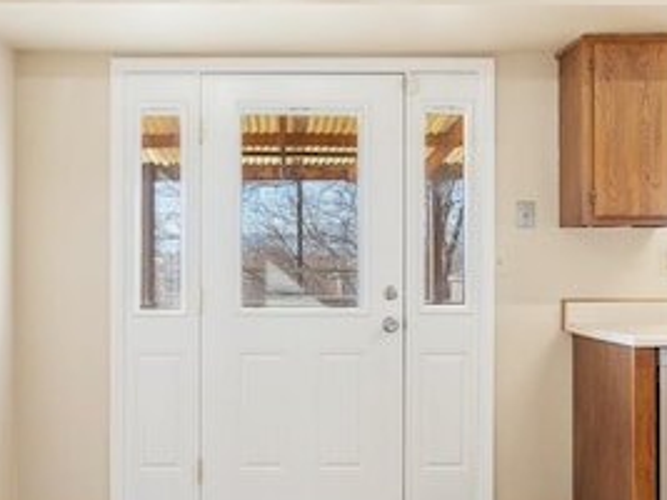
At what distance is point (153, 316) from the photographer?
3947mm

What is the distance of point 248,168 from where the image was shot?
13.0 ft

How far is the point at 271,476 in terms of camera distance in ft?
13.0

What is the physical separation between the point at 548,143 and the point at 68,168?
2089 mm

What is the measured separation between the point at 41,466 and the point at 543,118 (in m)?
2.66

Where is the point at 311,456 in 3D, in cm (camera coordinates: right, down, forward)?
(-10, 90, 398)

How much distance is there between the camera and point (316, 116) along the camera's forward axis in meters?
3.99

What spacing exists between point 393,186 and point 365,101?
389mm

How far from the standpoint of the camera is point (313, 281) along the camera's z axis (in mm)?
3991

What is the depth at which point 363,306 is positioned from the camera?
3996mm

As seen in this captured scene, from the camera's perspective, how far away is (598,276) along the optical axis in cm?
402

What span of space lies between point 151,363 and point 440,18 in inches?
74.1

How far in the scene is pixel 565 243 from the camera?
4020mm

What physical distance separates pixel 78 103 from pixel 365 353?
5.44 ft

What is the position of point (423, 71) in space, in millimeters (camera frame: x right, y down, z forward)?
(389, -777, 3991)

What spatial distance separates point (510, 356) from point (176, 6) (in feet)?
6.69

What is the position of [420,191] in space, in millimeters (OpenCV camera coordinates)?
(379, -256, 4004)

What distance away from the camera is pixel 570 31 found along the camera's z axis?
3.61 meters
